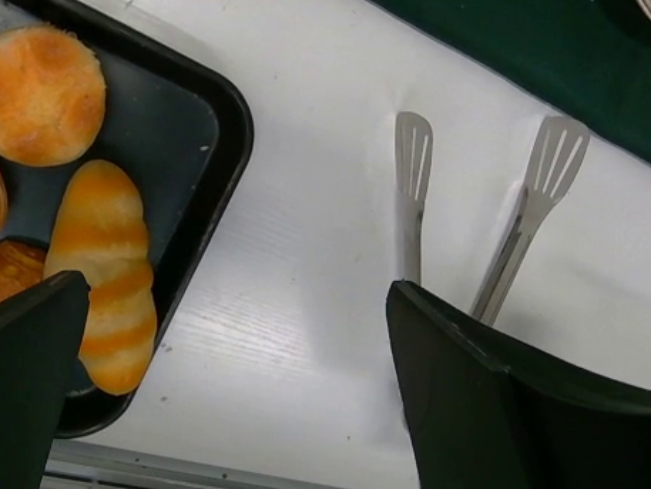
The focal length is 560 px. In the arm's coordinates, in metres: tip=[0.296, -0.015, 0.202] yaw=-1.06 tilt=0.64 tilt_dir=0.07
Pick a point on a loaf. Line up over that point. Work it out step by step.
Loaf: pixel (100, 240)
Spot straight below the gripper: (147, 157)
Gap right in the image: about -0.031 m
Gap up in the image: about -0.034 m
Image right, in the arm's axes = (cos(yaw), sin(yaw)) = (cos(-1.06), sin(-1.06)) = (0.489, -0.872)
Image up, in the arm's axes = (-sin(yaw), cos(yaw)) = (0.872, 0.489)
Move = gap right * image right + gap up * image up = -0.031 * (0.489, -0.872) + (-0.034) * (0.872, 0.489) = (-0.045, 0.010) m
New position = tip + move = (0.296, -0.015) + (-0.045, 0.010) = (0.251, -0.005) m
Distance to move = sqrt((-0.045)^2 + 0.010^2) = 0.046 m
Lined up already (within 0.02 m)? 0.046 >= 0.02, so no
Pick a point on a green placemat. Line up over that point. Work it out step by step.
Green placemat: pixel (536, 2)
Spot straight below the gripper: (147, 157)
Gap right in the image: about 0.250 m
Gap up in the image: about 0.089 m
Image right, in the arm's axes = (cos(yaw), sin(yaw)) = (cos(-1.06), sin(-1.06)) = (0.489, -0.872)
Image up, in the arm's axes = (-sin(yaw), cos(yaw)) = (0.872, 0.489)
Move = gap right * image right + gap up * image up = 0.250 * (0.489, -0.872) + 0.089 * (0.872, 0.489) = (0.200, -0.174) m
New position = tip + move = (0.296, -0.015) + (0.200, -0.174) = (0.496, -0.189) m
Distance to move = sqrt(0.200^2 + (-0.174)^2) = 0.265 m
Lined up already (within 0.02 m)? 0.265 >= 0.02, so no
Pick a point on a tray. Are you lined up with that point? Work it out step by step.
Tray: pixel (178, 126)
Spot straight below the gripper: (147, 157)
Gap right in the image: about 0.019 m
Gap up in the image: about 0.018 m
Image right, in the arm's axes = (cos(yaw), sin(yaw)) = (cos(-1.06), sin(-1.06)) = (0.489, -0.872)
Image up, in the arm's axes = (-sin(yaw), cos(yaw)) = (0.872, 0.489)
Move = gap right * image right + gap up * image up = 0.019 * (0.489, -0.872) + 0.018 * (0.872, 0.489) = (0.025, -0.008) m
New position = tip + move = (0.296, -0.015) + (0.025, -0.008) = (0.321, -0.023) m
Distance to move = sqrt(0.025^2 + (-0.008)^2) = 0.026 m
Lined up (within 0.02 m)? 0.026 >= 0.02, so no
